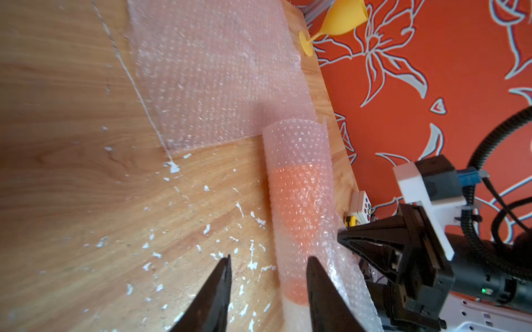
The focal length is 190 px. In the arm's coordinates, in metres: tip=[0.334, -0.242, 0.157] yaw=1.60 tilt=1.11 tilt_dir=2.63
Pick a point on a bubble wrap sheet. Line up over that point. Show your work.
Bubble wrap sheet: pixel (307, 222)
Where the gripper would land: (167, 257)
Offset right in the image: about 0.145 m
Offset up in the image: about 0.037 m
Image right, in the arm's axes = (cos(yaw), sin(yaw)) = (cos(1.60), sin(1.60)) = (-0.029, 1.000)
Image up, in the arm's axes = (-sin(yaw), cos(yaw)) = (-1.000, -0.029)
Move = offset right * image right + offset up * image up = 0.145 * (-0.029, 1.000) + 0.037 * (-1.000, -0.029) = (-0.041, 0.144) m
Target = tip + move = (0.334, -0.242) + (-0.041, 0.144) = (0.293, -0.098) m
Distance to move = sqrt((-0.041)^2 + 0.144^2) = 0.150 m
Already lined up (within 0.02 m)? 0.150 >= 0.02, so no
